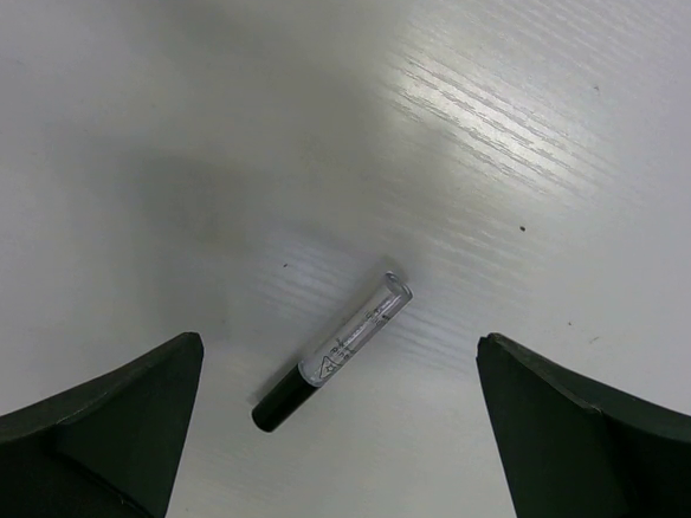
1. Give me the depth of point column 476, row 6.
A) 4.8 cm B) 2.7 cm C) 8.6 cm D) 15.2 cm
D)
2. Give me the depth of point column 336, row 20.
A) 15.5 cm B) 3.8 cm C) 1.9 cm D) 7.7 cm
A)
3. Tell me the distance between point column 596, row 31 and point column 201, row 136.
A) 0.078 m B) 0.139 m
B)
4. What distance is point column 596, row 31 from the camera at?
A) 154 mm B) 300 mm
A)
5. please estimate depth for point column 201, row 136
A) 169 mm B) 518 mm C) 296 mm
A)
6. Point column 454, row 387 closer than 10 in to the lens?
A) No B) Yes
B)
